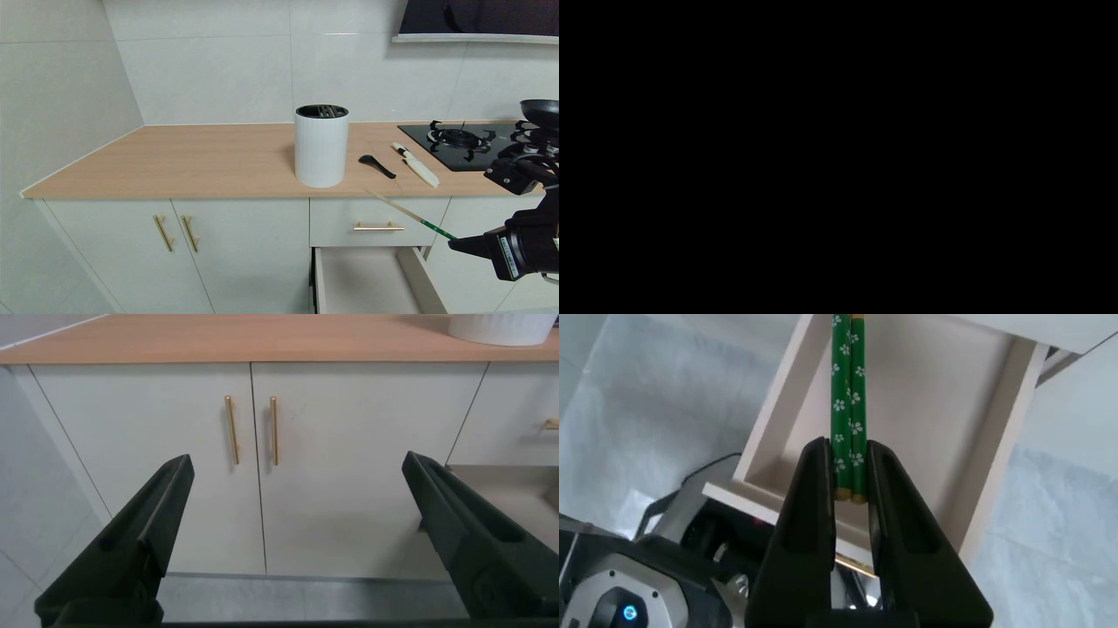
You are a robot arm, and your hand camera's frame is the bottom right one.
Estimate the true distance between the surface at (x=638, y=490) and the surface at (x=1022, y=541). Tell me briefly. Approximately 44.9 in.
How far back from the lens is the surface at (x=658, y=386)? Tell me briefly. Looks like 41.4 in.
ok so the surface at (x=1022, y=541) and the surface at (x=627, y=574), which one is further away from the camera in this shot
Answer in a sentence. My answer is the surface at (x=1022, y=541).
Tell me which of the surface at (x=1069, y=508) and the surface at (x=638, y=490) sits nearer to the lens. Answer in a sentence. The surface at (x=1069, y=508) sits closer.
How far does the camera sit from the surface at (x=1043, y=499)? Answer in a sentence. Its depth is about 34.7 in.
